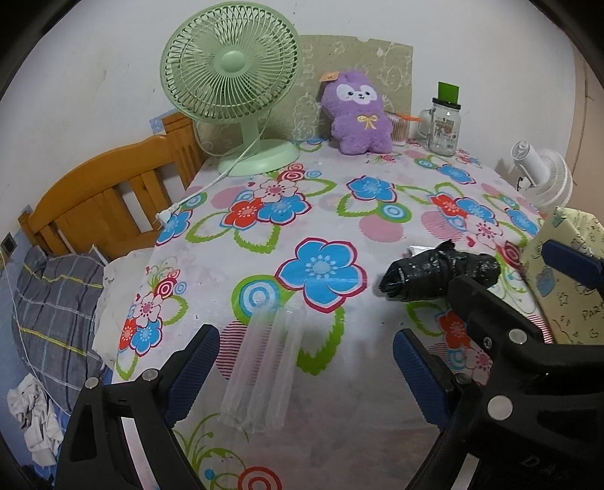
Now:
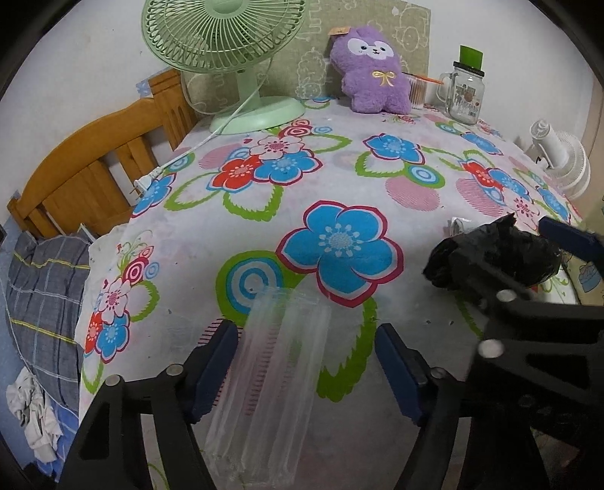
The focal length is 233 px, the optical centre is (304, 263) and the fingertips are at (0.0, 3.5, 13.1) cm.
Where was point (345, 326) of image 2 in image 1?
[322, 325]
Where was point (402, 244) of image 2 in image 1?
[366, 268]
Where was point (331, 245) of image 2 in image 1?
[314, 270]
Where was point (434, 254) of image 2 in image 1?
[386, 274]
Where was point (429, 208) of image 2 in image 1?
[393, 239]
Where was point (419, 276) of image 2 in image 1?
[378, 290]
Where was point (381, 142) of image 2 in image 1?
[361, 184]
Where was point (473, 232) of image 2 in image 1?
[416, 256]
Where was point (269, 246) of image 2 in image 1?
[269, 271]
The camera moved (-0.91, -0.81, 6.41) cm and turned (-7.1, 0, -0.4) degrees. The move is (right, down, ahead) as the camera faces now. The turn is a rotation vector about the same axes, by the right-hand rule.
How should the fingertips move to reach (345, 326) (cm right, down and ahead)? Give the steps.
In image 1: (322, 325)
Lens distortion: small
Corrected for the turn = (322, 325) rotated by (7.1, 0, 0.4) degrees = (321, 295)
Disparity in y = 295 - 326 = -31 px
Pixels from centre = 295 - 263 = 32 px
Depth = (focal length * move down - pixels from centre * move ahead) / disparity = (233 * (-0.81) - 32 * 6.41) / (-31) = (-188.73 - 205.12) / (-31) = -393.85 / (-31) = 12.7 cm
Right of the camera ~ 2.3 cm
Down from the camera ~ 3.6 cm
Offset = (right, down, depth) - fingertips = (2.3, 3.6, 12.7) - (0.0, 3.5, 13.1) = (2.3, 0.1, -0.4) cm
Between the fingers? maybe
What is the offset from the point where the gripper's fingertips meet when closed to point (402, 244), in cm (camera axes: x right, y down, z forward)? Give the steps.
In image 1: (366, 268)
Lens distortion: too large to triangulate
Depth ~ 15.9 cm
Right of the camera ~ 7.1 cm
Down from the camera ~ -1.4 cm
Offset = (right, down, depth) - fingertips = (7.1, -1.4, 15.9) - (0.0, 3.5, 13.1) = (7.1, -4.9, 2.8) cm
Between the fingers? no
